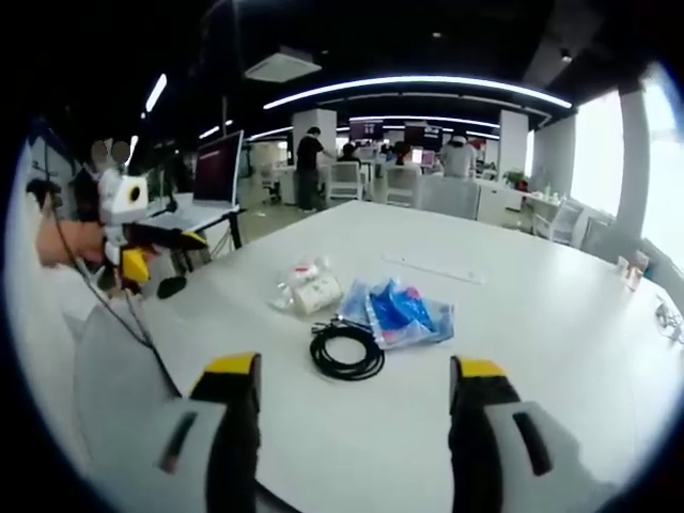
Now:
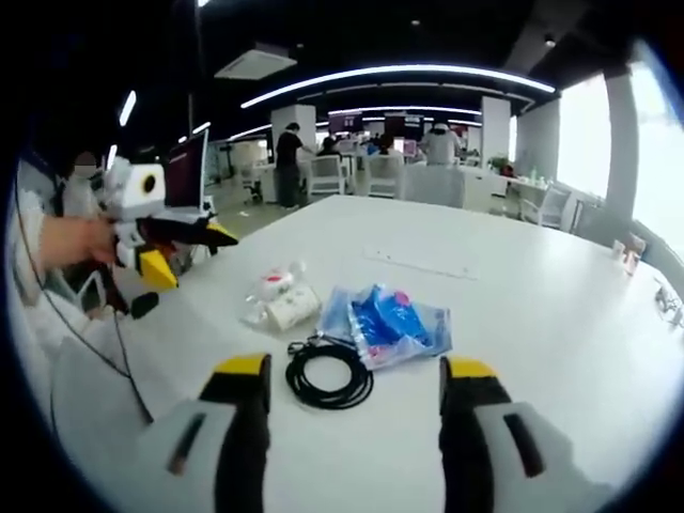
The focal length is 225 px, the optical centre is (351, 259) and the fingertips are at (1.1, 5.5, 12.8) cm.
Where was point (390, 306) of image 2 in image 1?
[402, 299]
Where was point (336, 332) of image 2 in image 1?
[354, 318]
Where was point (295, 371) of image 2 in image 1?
[317, 346]
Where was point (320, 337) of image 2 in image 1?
[340, 320]
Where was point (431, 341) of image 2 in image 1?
[436, 329]
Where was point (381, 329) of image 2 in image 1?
[393, 316]
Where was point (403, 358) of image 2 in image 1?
[411, 341]
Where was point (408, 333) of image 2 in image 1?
[417, 319]
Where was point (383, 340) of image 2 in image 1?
[394, 325]
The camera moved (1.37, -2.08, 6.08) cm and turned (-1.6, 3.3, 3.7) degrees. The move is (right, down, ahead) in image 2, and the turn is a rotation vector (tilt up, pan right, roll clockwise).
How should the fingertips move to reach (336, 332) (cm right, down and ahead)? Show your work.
Match in image 1: (354, 318)
Lens distortion: too large to triangulate
Estimated depth ≈ 34.2 cm
Right of the camera ≈ -2.4 cm
Down from the camera ≈ 11.7 cm
Offset = (right, down, depth) - fingertips = (-2.4, 11.7, 34.2) - (1.1, 5.5, 12.8) = (-3.5, 6.2, 21.4) cm
Between the fingers? no
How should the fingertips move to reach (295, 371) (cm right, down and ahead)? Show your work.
Match in image 1: (317, 346)
Lens distortion: too large to triangulate
Estimated depth ≈ 27.6 cm
Right of the camera ≈ -7.7 cm
Down from the camera ≈ 15.5 cm
Offset = (right, down, depth) - fingertips = (-7.7, 15.5, 27.6) - (1.1, 5.5, 12.8) = (-8.8, 10.0, 14.8) cm
Between the fingers? no
